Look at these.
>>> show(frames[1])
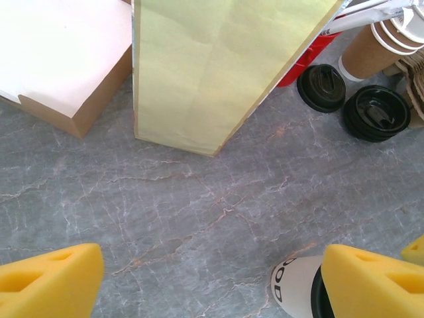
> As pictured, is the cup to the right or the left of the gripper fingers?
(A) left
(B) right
B
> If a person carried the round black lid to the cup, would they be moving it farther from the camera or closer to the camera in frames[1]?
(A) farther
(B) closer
B
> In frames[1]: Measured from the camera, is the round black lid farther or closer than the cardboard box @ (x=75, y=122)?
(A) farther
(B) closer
A
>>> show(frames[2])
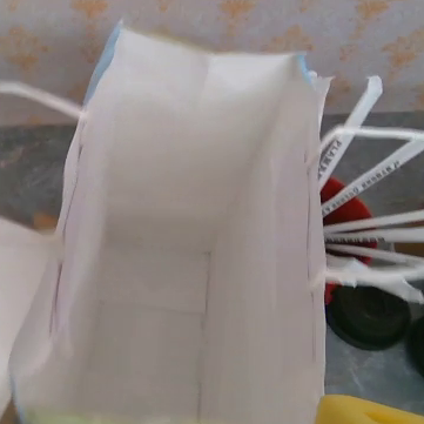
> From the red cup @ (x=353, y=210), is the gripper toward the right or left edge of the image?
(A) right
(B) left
B
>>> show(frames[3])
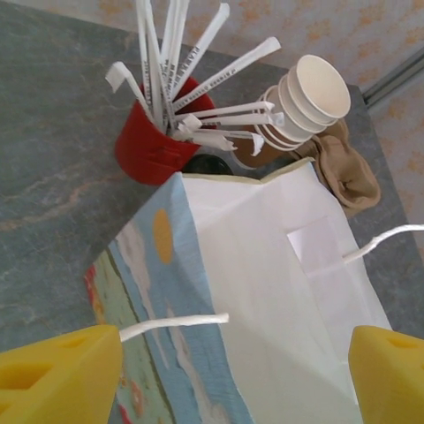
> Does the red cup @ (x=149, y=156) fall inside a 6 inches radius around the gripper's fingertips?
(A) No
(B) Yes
A
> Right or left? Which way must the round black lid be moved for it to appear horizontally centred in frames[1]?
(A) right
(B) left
B
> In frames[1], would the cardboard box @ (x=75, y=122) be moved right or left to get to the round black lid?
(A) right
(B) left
A
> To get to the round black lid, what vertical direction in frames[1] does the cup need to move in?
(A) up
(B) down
A
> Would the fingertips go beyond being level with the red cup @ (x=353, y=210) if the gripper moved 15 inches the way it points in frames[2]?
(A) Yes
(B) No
A
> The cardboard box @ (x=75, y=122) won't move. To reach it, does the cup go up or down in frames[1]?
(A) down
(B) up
B
